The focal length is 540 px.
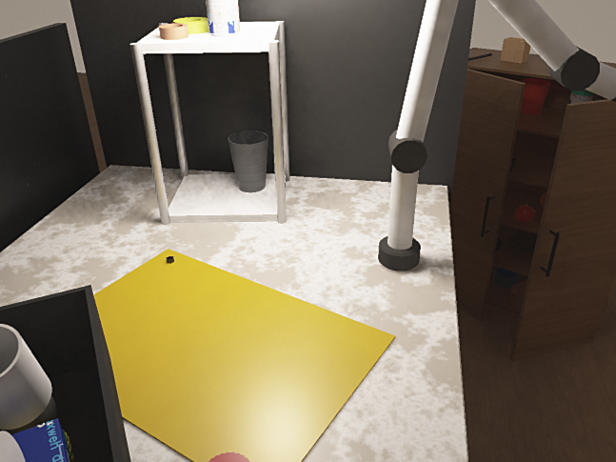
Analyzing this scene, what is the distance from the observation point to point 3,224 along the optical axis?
1.032m

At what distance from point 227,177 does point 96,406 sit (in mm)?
636

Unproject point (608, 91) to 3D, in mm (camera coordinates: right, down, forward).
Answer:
(427, -197, 772)

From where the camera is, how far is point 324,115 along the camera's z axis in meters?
1.144

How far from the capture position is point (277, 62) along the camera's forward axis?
2.921 ft

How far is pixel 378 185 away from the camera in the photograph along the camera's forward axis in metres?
1.179

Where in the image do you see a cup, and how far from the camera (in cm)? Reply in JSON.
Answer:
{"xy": [249, 159], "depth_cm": 107.7}

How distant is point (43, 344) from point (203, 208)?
1.500 feet

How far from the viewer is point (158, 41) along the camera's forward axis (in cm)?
89.7

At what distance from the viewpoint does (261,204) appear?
107.7cm

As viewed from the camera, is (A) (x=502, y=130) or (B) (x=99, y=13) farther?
(A) (x=502, y=130)

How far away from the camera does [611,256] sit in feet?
5.587

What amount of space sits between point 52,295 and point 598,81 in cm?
77.6

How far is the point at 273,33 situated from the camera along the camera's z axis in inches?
36.92

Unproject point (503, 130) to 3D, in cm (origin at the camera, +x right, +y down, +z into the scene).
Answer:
(59.6, -30.9, 166.3)

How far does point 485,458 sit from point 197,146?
1.133 m
